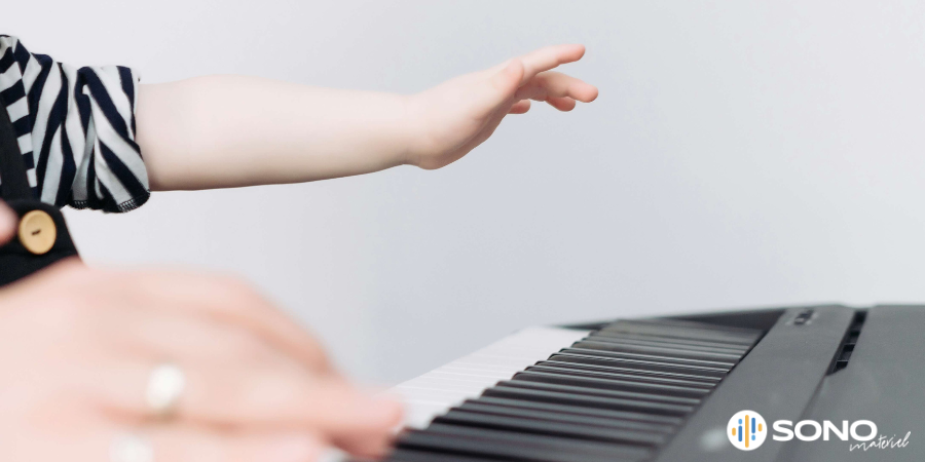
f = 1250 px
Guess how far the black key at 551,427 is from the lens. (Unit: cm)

That's 48.3 cm.

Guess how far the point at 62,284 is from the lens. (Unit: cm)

That's 39.1 cm.

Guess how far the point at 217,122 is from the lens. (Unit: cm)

That's 70.3 cm.

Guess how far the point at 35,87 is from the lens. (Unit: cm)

That's 67.2 cm.

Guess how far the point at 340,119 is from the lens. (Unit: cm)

That's 70.8 cm.

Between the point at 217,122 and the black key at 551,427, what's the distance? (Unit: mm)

Around 312 mm, point to point.

